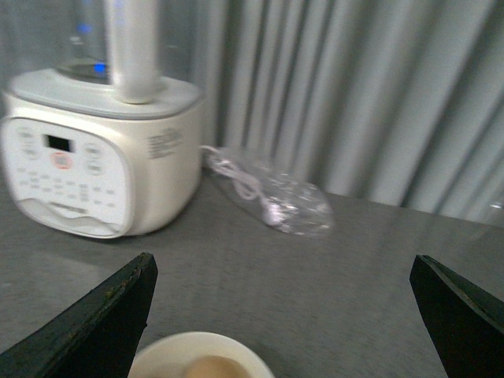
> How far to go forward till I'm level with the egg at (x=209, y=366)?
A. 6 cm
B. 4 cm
A.
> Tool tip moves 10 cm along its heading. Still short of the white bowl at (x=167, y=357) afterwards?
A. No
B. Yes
A.
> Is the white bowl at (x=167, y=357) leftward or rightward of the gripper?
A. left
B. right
A.
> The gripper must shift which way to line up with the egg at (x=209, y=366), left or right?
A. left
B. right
A.
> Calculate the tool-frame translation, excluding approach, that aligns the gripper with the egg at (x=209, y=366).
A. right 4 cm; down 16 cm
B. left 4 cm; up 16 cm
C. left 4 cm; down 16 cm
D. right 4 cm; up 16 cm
C.
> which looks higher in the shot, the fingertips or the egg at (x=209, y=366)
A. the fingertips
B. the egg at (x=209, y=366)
A.
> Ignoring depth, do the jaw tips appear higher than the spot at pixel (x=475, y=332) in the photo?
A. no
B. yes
B.
